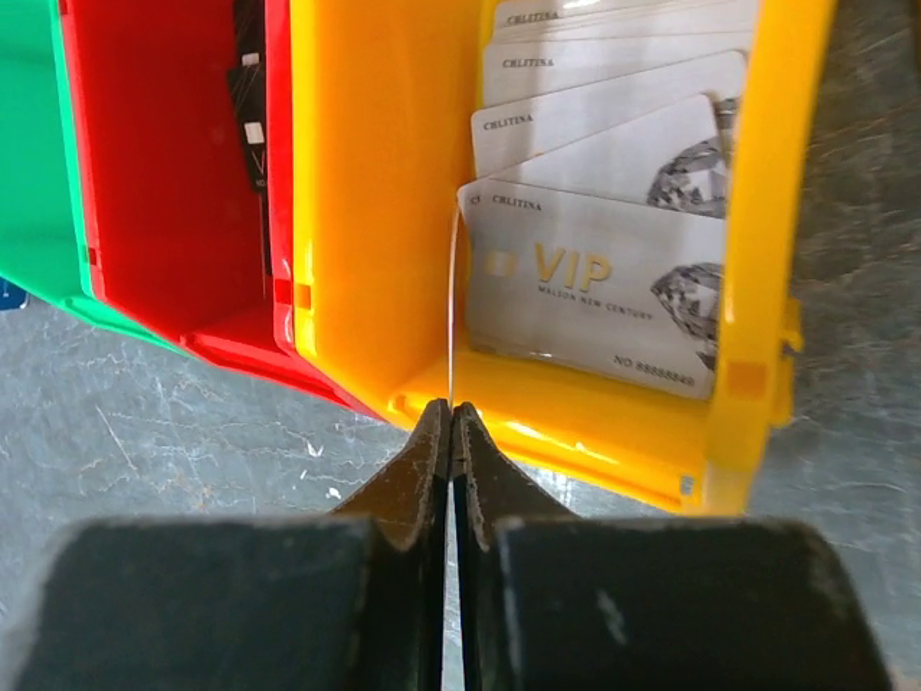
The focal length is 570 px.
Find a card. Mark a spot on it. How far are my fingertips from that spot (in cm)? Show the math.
Where the fingertips would meet: pixel (450, 414), depth ≈ 14.9 cm
Card: pixel (593, 284), depth ≈ 18.1 cm
Forward = object depth - fingertip depth = 18.1 - 14.9 = 3.2 cm
Right of the fingertips ≈ 4.6 cm
Down from the fingertips ≈ -3.8 cm
Distance = √(forward² + right² + down²) = √(3.2² + 4.6² + (-3.8)²) = 6.8 cm
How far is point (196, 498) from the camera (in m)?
0.37
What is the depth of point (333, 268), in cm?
16.0
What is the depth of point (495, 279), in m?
0.20
